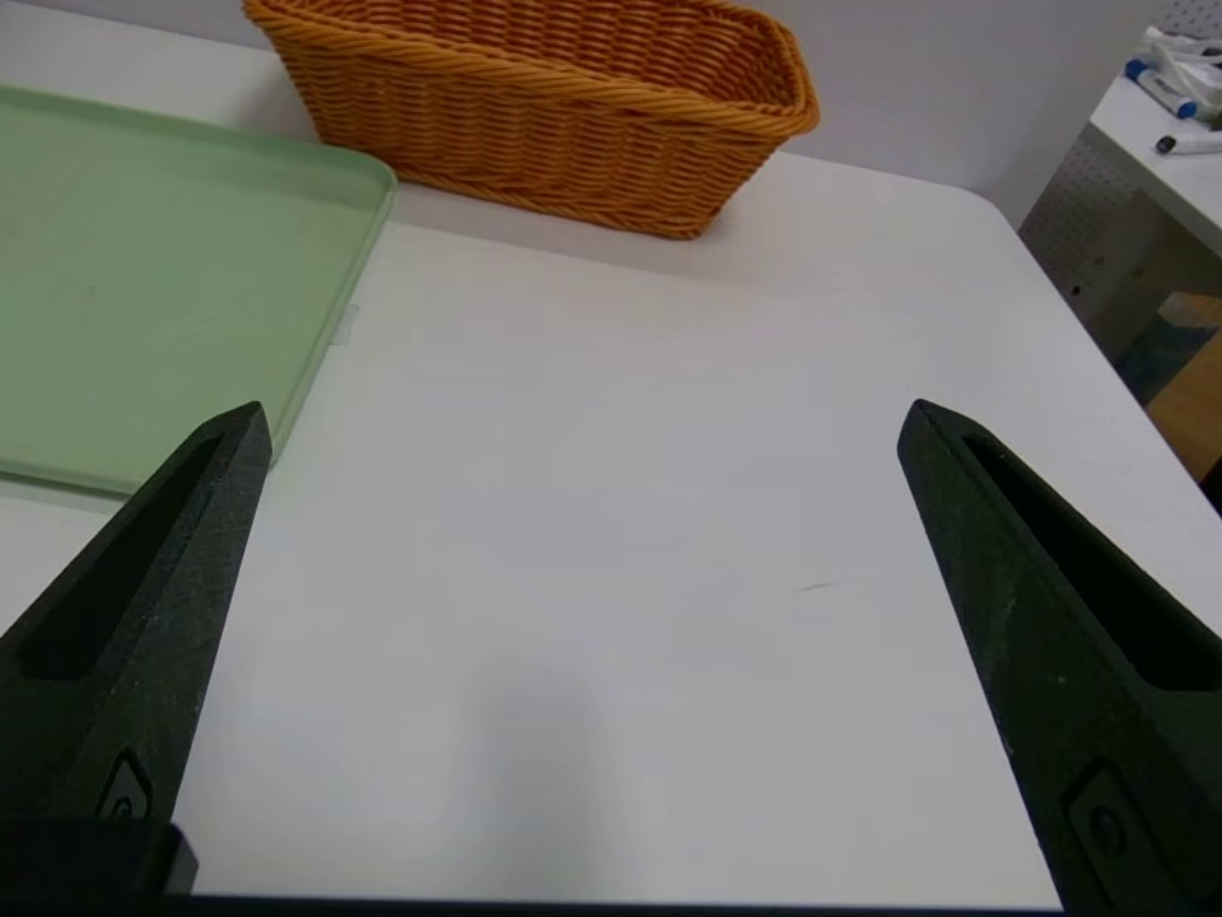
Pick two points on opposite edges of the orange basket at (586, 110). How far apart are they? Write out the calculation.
True span ≈ 25.9 cm
Opposite edges: (313, 119), (817, 119)
Span in pixels = 817 - 313 = 504 px
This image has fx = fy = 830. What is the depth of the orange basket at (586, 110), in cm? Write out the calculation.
Depth = focal length · true span / span in pixels = 830 · 25.9 / 504 = 42.7 cm
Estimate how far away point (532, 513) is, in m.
0.301
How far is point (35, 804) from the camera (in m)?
0.061
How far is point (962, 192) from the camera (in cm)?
58.6
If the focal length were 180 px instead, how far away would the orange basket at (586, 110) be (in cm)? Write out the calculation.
Depth = focal length · true span / span in pixels = 180 · 25.9 / 504 = 9.2 cm
